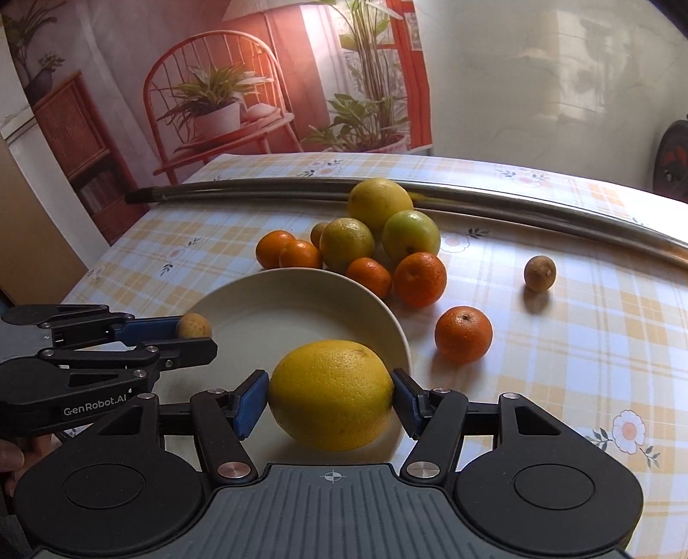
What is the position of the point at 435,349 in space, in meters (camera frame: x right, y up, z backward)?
(0.072, -0.033, -0.208)

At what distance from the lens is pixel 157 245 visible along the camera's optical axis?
0.402 m

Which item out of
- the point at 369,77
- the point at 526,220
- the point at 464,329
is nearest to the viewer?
the point at 464,329

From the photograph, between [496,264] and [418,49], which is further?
[418,49]

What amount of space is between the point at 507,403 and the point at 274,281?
0.670ft

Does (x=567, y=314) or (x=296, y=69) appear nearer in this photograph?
(x=567, y=314)

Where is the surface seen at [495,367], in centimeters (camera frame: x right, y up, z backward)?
(10.8, -4.3, -18.7)

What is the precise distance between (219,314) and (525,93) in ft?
4.377

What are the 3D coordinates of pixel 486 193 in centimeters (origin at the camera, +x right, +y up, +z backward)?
(14.9, 10.1, -26.7)

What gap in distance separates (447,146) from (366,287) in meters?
1.272

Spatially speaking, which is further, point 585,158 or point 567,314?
point 585,158

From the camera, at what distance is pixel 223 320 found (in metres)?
0.257

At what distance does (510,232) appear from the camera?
266 mm

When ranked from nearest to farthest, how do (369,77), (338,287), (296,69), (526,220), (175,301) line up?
(338,287), (526,220), (175,301), (296,69), (369,77)

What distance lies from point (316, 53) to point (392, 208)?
82.6 centimetres

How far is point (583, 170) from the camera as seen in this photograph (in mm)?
967

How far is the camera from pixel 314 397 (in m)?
0.115

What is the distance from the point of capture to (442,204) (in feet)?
0.953

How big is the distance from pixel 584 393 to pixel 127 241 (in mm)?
597

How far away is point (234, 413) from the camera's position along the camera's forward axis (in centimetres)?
9.1

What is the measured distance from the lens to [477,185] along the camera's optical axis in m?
0.330

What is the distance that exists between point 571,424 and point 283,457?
179 mm

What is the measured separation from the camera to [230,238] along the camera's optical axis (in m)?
0.362
